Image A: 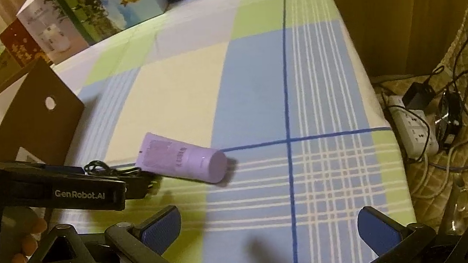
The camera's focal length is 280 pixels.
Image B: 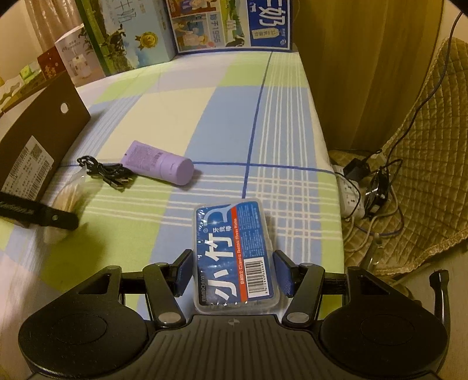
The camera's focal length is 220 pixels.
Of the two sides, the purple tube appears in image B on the left.
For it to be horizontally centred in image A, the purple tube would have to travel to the right.
